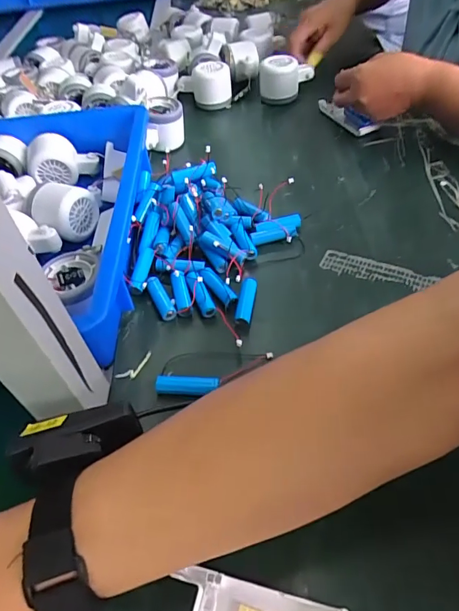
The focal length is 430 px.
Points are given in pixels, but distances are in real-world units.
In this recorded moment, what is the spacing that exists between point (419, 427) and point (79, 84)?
0.702 meters

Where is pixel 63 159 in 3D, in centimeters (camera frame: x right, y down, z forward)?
(-20.4, -17.9, 53.0)

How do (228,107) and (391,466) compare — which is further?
(228,107)

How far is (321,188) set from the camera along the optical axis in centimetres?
51.4

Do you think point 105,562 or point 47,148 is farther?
point 47,148

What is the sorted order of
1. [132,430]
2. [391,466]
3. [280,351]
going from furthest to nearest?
[280,351]
[132,430]
[391,466]

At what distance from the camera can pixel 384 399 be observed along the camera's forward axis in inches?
8.16

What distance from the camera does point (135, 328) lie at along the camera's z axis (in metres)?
0.386

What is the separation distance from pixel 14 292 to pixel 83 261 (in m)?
0.168

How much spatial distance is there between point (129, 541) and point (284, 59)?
2.164ft

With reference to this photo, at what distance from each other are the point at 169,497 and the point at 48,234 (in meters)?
0.322

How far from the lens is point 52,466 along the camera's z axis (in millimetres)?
218

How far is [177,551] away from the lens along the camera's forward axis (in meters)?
0.200

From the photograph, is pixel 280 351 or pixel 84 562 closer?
pixel 84 562

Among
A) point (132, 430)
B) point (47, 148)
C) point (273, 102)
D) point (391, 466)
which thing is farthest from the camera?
point (273, 102)

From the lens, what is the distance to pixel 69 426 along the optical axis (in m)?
0.239

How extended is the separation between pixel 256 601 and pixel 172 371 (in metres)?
0.175

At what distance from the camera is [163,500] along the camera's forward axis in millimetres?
199

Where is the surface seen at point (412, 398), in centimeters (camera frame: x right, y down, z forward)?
(8.6, 4.4, 20.4)

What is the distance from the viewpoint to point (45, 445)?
227 millimetres

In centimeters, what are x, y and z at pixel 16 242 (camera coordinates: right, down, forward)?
(-10.9, -3.2, 22.1)

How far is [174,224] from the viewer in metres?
0.453

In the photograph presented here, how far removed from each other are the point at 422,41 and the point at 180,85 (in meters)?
0.367
